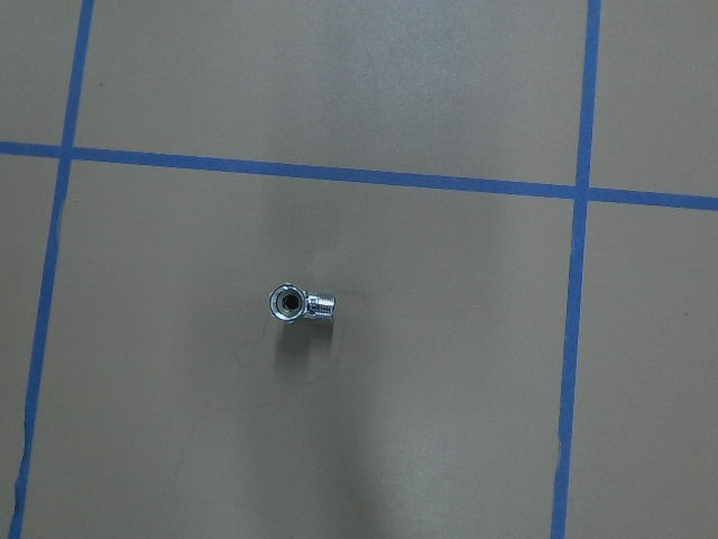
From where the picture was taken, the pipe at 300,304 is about 347 mm away.
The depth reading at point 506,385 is 384 mm.
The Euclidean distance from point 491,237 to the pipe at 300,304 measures 155 mm.
